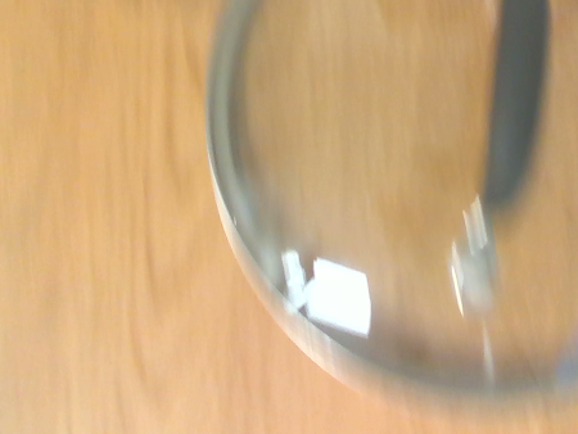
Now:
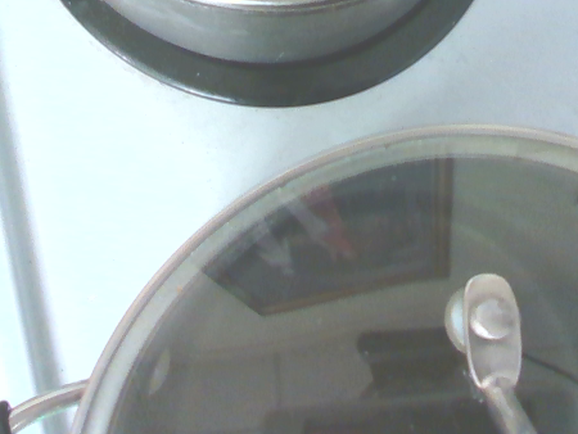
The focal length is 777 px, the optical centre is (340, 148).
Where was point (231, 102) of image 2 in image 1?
out of view
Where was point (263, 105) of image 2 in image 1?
out of view
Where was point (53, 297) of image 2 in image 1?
out of view
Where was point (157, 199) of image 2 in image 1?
out of view
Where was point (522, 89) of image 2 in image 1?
out of view
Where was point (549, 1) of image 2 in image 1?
out of view
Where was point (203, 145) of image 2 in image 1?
out of view
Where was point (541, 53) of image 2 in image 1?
out of view
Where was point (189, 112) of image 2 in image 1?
out of view
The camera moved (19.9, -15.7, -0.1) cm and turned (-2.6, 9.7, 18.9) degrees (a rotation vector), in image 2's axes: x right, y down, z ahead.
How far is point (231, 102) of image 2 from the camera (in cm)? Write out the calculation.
Match in image 1: out of view, so can't triangulate
Estimated depth: about 30.1 cm
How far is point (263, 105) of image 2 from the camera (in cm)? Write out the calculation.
Match in image 1: out of view, so can't triangulate
Estimated depth: about 30.2 cm
